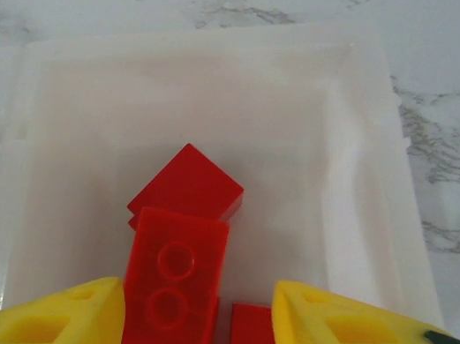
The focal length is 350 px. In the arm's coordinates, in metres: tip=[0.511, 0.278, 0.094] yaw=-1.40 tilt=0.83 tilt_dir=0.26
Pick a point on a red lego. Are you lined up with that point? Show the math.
Red lego: pixel (176, 287)
Spot straight below the gripper: (204, 299)
Offset right in the picture ≈ -0.010 m
Offset up in the picture ≈ 0.004 m
Picture right, in the arm's axes = (cos(yaw), sin(yaw)) = (cos(-1.40), sin(-1.40)) = (0.170, -0.985)
Picture up, in the arm's axes = (-sin(yaw), cos(yaw)) = (0.985, 0.170)
Move = offset right * picture right + offset up * picture up = -0.010 * (0.170, -0.985) + 0.004 * (0.985, 0.170) = (0.002, 0.011) m
Target = tip + move = (0.511, 0.278) + (0.002, 0.011) = (0.513, 0.289) m
Distance to move = sqrt(0.002^2 + 0.011^2) = 0.011 m
Lined up (within 0.02 m)? 0.011 < 0.02, so yes
